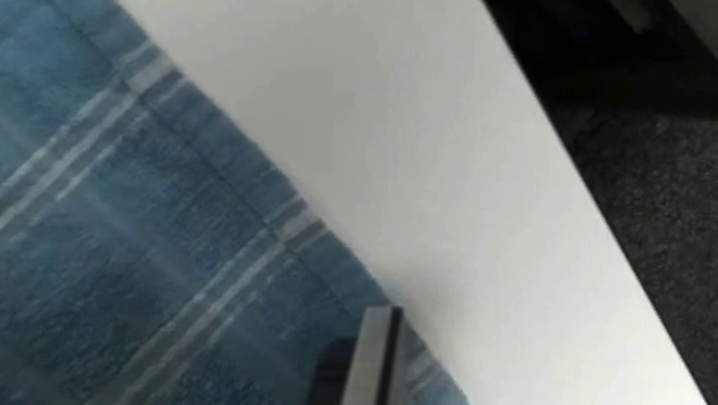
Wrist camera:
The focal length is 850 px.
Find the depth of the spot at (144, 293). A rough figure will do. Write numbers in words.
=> twenty-five centimetres
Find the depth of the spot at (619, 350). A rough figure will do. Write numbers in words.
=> twenty-nine centimetres
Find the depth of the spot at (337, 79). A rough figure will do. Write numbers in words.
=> twenty-six centimetres
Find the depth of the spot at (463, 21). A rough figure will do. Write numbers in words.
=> twenty-seven centimetres
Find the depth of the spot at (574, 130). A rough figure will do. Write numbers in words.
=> one hundred seven centimetres
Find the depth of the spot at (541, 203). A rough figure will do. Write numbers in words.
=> twenty-eight centimetres
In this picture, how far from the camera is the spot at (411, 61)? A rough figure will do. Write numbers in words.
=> twenty-six centimetres
